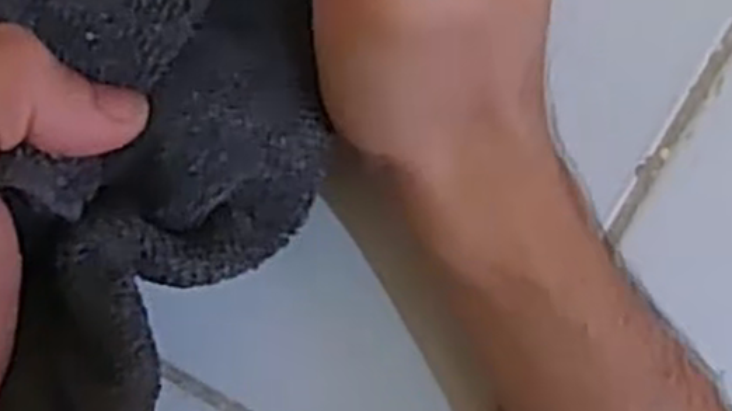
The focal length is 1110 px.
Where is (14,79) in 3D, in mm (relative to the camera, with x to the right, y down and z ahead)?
(-64, -23, 206)

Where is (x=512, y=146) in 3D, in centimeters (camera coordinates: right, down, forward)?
(3.2, -1.3, 23.9)

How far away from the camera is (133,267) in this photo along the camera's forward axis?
0.748ft

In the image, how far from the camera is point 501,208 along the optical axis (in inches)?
9.44

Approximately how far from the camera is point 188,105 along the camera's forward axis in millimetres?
232

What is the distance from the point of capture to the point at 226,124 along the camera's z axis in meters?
0.24

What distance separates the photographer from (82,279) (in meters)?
0.23

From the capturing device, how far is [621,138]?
0.30 m

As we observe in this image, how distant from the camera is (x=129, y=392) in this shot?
22.6 cm

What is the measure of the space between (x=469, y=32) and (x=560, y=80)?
97 mm

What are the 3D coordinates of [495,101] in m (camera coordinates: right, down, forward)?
(0.027, -0.022, 0.232)

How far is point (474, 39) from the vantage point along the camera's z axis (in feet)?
0.71

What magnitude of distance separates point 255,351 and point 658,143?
124mm

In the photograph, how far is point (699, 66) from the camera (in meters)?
0.30
